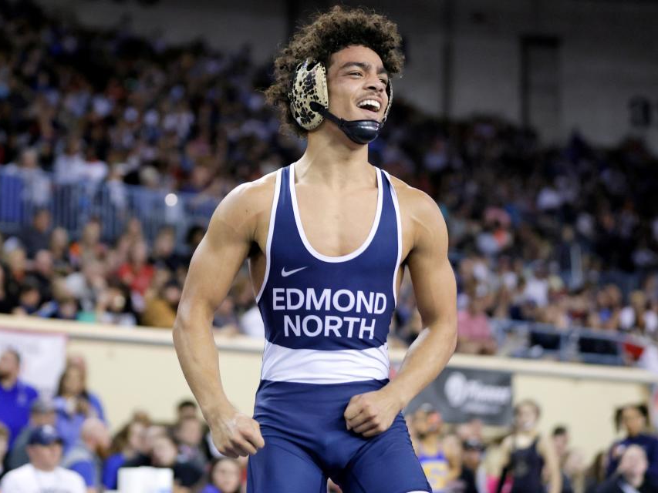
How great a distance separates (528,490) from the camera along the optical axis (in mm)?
9915

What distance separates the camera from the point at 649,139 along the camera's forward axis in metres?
28.6

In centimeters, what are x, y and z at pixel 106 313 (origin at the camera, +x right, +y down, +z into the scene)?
(-221, 66, 1139)

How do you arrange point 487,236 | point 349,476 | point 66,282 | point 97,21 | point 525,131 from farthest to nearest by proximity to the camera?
point 525,131
point 97,21
point 487,236
point 66,282
point 349,476

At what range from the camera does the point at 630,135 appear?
28.5 metres

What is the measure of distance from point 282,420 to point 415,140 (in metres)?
20.1

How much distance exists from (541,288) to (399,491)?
45.7 ft

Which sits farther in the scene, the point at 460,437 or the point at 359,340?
the point at 460,437

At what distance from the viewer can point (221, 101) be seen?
20054 mm

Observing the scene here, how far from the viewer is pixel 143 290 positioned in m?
12.2

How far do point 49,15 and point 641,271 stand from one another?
11831 mm

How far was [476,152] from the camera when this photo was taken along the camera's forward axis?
957 inches

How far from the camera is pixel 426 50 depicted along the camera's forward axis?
91.1 feet

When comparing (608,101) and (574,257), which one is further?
(608,101)

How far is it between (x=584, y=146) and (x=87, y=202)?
15.9 meters

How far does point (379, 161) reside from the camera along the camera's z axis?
21.5m

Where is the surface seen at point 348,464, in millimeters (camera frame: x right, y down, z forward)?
(64, 730, 3847)

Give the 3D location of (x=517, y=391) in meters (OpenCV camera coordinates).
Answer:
(2.21, 1.71, 13.56)

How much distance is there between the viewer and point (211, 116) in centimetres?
1930

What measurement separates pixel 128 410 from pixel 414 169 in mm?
12240

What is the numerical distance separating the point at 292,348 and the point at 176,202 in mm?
10680

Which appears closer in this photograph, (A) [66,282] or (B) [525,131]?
(A) [66,282]

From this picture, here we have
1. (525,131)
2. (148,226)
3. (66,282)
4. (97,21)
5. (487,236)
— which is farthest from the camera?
(525,131)
